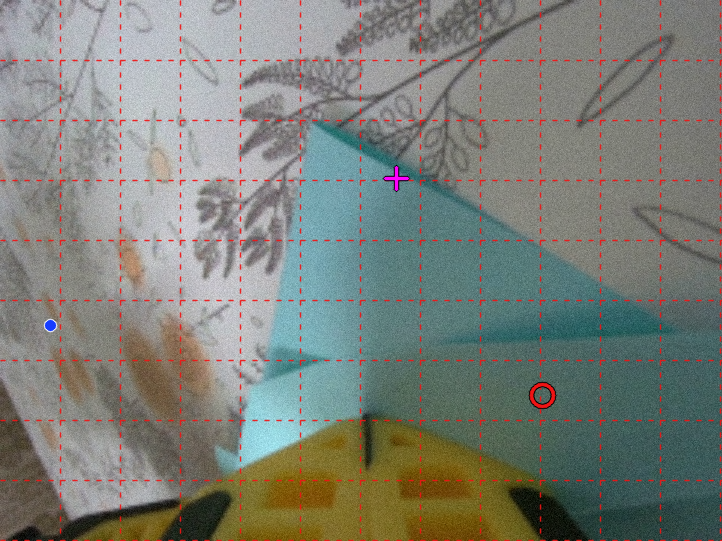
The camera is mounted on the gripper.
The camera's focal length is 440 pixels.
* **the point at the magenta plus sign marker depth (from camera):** 6.9 cm.
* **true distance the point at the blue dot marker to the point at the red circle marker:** 29.2 cm.
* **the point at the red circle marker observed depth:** 6.3 cm.
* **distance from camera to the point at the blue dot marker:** 26.1 cm.
